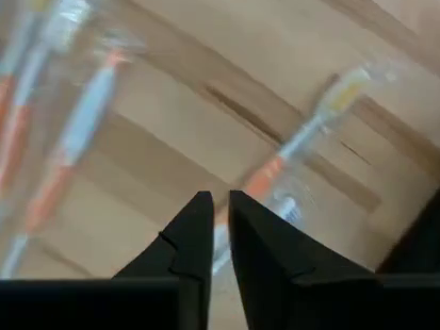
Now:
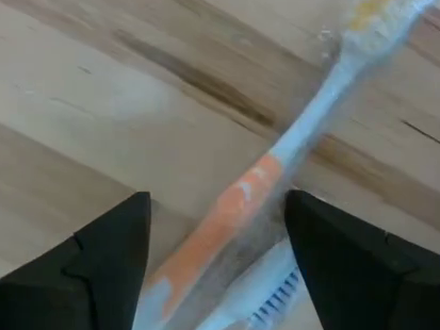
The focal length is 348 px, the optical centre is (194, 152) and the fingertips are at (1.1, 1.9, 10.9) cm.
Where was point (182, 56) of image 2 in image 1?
[241, 103]
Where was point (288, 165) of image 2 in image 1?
[286, 162]
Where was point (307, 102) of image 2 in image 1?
[298, 132]
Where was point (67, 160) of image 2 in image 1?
[170, 147]
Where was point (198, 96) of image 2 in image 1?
[244, 122]
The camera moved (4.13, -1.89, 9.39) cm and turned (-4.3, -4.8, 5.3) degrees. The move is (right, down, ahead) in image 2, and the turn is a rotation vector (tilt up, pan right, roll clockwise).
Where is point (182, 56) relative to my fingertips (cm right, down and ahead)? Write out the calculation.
Same point in image 1: (241, 103)
Lens distortion: small
With the camera's turn undone = (241, 103) rotated by (4.3, 4.8, -5.3) degrees = (266, 69)
Parallax in x = 266 - 182 = 84 px
Pixels from centre = 266 - 194 = 72 px
Depth = (focal length * move right - pixels from centre * move ahead) / parallax = (348 * 4.13 - 72 * 9.39) / 84 = (1437.24 - 676.08) / 84 = 761.16 / 84 = 9.1 cm
Right of the camera = (x - centre x) * depth / focal length = (182 - 194) * 9.1 / 348 = -0.3 cm
Down from the camera = (y - centre y) * depth / focal length = (56 - 152) * 9.1 / 348 = -2.5 cm
From the fingertips = (right, down, depth) - fingertips = (-0.3, -2.5, 9.1) - (1.1, 1.9, 10.9) = (-1.4, -4.4, -1.8) cm
Between the fingers? no
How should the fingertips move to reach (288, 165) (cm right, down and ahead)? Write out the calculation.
Same point in image 1: (286, 162)
Lens distortion: small
With the camera's turn undone = (286, 162) rotated by (4.3, 4.8, -5.3) degrees = (317, 126)
Parallax in y = 126 - 165 = -39 px
Pixels from centre = 126 - 152 = -26 px
Depth = (focal length * move down - pixels from centre * move ahead) / parallax = (348 * (-1.89) - (-26) * 9.39) / (-39) = (-657.72 - (-244.14)) / (-39) = -413.58 / (-39) = 10.6 cm
Right of the camera = (x - centre x) * depth / focal length = (288 - 194) * 10.6 / 348 = 2.9 cm
Down from the camera = (y - centre y) * depth / focal length = (165 - 152) * 10.6 / 348 = 0.4 cm
From the fingertips = (right, down, depth) - fingertips = (2.9, 0.4, 10.6) - (1.1, 1.9, 10.9) = (1.8, -1.5, -0.3) cm
Between the fingers? maybe
